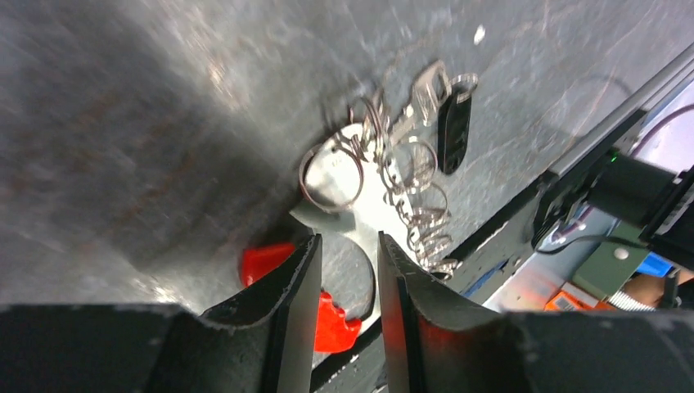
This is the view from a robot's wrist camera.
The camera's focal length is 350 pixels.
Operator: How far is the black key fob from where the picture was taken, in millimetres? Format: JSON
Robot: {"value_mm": 165}
